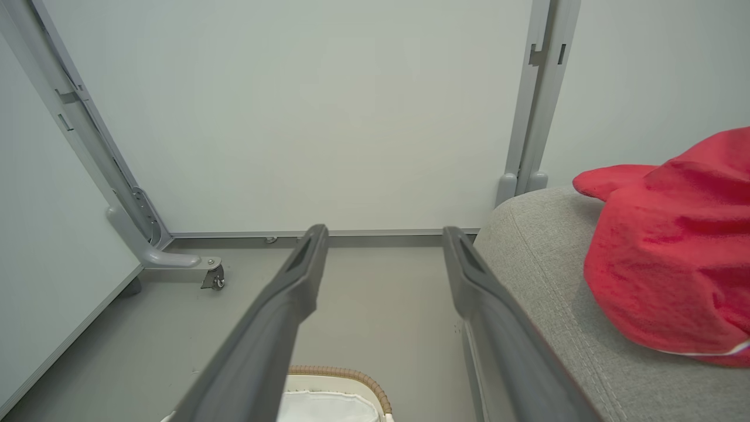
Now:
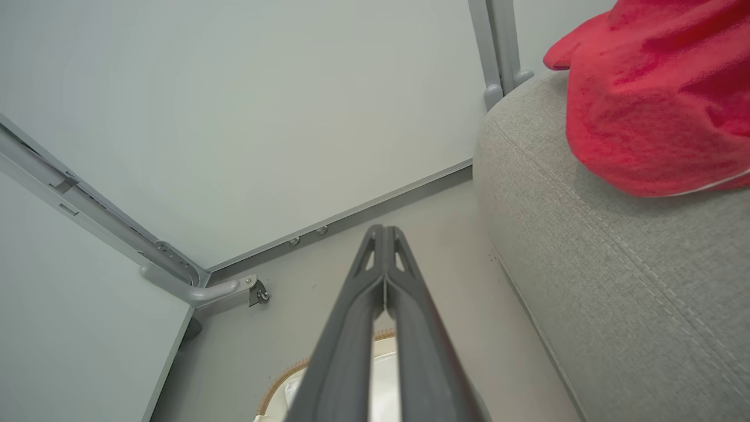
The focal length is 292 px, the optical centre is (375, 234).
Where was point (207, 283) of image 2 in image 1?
[166, 247]
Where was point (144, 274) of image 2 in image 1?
[109, 215]
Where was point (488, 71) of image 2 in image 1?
[511, 160]
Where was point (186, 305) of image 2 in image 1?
[137, 261]
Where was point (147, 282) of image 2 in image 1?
[108, 225]
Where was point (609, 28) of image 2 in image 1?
[645, 185]
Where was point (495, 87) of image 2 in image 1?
[512, 176]
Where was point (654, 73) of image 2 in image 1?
[679, 246]
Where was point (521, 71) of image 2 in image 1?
[538, 172]
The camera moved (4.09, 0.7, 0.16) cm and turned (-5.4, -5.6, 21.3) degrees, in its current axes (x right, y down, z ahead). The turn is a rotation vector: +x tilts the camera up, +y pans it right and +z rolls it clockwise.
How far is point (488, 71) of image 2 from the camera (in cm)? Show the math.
Match in image 1: (511, 160)
Lens distortion: small
Without the rotation = (511, 160) rotated by (5.4, 5.6, -21.3) degrees = (507, 72)
Shift in x = 507 − 488 = 19 px
Pixels from centre = 507 − 375 = 132 px
Depth = (focal length × move right − pixels from centre × move ahead) ÷ shift = (292 × 4.09 − 132 × 0.16) ÷ 19 = (1194.28 − 21.12) ÷ 19 = 1173.16 ÷ 19 = 61.7 cm
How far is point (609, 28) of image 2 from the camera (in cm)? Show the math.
Match in image 1: (645, 185)
Lens distortion: too large to triangulate
Depth ≈ 20.2 cm
